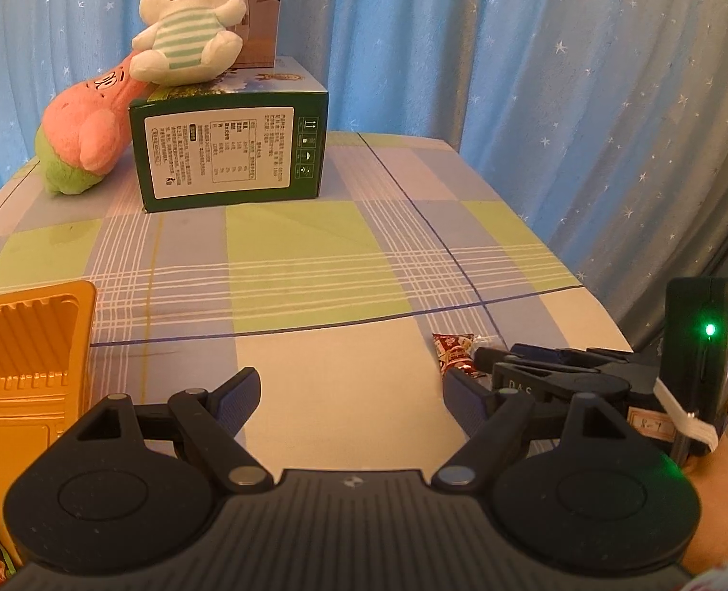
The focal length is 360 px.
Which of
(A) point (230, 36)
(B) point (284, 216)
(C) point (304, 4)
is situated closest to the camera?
(A) point (230, 36)

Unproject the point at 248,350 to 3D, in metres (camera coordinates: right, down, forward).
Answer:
(-0.084, 0.040, 0.249)

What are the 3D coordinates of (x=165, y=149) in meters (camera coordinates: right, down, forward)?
(-0.195, -0.144, 0.293)

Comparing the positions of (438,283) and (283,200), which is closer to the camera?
(438,283)

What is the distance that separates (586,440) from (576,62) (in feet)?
2.441

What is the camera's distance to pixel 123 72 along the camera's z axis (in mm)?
316

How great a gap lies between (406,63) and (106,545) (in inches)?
28.94

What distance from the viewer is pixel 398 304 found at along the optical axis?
30.6 cm

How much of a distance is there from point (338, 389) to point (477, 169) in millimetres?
678

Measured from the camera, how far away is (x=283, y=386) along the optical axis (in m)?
0.236

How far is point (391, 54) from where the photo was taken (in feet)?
1.894

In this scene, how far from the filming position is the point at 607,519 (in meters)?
0.042

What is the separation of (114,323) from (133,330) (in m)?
0.020

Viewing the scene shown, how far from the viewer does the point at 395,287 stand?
319 mm

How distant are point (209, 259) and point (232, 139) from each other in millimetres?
123

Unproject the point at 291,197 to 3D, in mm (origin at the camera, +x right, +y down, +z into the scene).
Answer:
(-80, -109, 383)

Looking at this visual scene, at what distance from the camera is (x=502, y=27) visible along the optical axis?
19.22 inches

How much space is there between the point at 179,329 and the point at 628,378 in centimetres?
30.5

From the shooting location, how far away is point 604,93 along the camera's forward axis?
0.547m

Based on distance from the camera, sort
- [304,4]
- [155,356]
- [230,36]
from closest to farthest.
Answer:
[155,356] < [230,36] < [304,4]

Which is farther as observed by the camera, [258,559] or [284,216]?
[284,216]

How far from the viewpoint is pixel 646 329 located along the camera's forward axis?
3.237 ft

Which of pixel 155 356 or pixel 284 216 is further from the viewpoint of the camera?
pixel 284 216
